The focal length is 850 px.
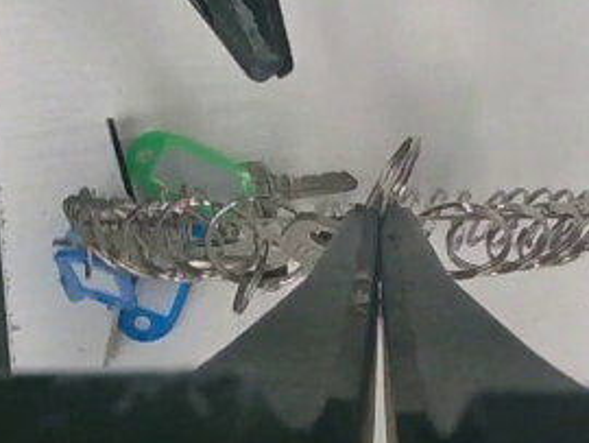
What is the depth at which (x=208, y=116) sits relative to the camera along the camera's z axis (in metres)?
0.320

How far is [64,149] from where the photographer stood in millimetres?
313

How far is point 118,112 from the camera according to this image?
1.033 ft

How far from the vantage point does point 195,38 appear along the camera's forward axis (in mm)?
318

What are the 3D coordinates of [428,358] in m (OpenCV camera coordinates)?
(0.013, 0.013, 0.084)

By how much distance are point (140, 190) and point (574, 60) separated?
0.183 m

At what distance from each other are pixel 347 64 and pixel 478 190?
0.241 ft

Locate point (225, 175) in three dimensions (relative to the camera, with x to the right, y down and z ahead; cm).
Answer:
(-2.5, -1.8, 32.2)

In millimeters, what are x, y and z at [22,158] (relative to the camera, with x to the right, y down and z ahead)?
(-95, -23, 311)

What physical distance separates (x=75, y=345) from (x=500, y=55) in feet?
0.644

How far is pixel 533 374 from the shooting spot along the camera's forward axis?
0.260 feet

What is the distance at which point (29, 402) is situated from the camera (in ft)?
0.117

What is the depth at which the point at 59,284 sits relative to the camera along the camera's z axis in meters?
0.315

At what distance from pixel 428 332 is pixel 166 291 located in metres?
0.237

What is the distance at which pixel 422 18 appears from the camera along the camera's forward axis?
0.331 m

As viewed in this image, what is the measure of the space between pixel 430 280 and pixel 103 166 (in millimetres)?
226

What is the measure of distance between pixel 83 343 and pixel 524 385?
26.1cm

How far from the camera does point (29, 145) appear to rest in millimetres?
311
